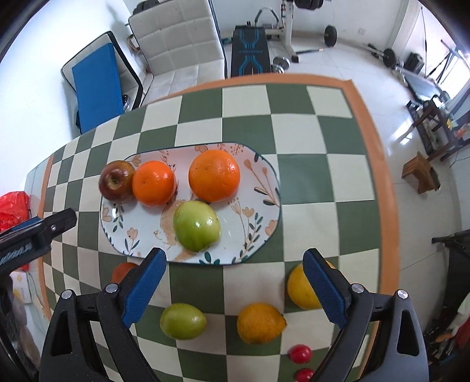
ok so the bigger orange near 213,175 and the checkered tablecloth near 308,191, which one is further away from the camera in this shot checkered tablecloth
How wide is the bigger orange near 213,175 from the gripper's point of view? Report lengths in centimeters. 6.3
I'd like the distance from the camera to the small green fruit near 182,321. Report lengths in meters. 0.181
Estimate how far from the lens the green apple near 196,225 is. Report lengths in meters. 0.191
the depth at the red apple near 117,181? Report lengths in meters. 0.213
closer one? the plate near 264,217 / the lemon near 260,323 lemon
